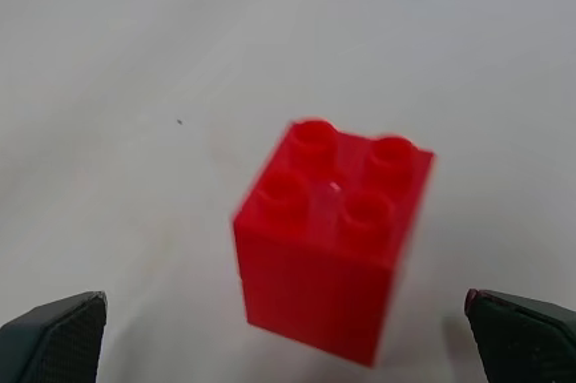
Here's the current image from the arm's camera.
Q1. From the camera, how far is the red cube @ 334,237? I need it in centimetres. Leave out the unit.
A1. 8.9

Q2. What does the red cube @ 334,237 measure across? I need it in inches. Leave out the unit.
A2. 1.2

